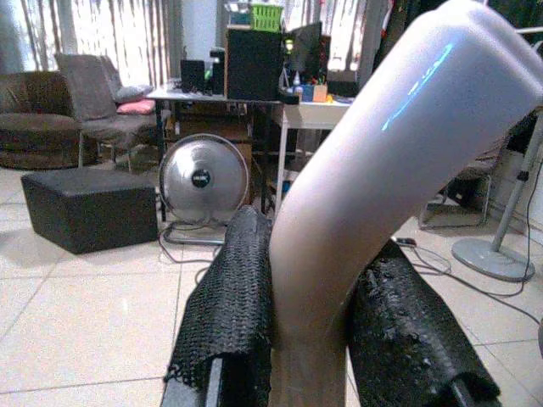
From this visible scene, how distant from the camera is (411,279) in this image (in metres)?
0.06

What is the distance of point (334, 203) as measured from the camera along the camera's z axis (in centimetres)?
6.2

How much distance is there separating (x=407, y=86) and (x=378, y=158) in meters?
0.01

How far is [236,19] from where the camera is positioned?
1.55 m

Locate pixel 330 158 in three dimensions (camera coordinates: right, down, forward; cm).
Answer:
(1.1, -0.8, 6.5)

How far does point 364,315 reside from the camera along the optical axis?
0.206 feet

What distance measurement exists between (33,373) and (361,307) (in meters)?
1.16

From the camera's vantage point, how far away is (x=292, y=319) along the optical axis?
7.1 centimetres

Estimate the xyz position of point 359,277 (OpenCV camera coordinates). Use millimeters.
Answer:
(17, 15, 68)

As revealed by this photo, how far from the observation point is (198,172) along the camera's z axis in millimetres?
1501

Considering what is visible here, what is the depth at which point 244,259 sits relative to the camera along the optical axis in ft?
0.22

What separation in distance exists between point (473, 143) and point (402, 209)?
0.056ft

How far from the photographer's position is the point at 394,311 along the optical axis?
0.06m

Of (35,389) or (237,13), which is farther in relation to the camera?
(237,13)

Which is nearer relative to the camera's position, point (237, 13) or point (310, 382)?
point (310, 382)

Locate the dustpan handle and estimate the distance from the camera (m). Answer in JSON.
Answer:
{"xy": [373, 195], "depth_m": 0.061}

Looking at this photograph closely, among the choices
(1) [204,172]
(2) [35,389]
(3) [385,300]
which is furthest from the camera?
(1) [204,172]
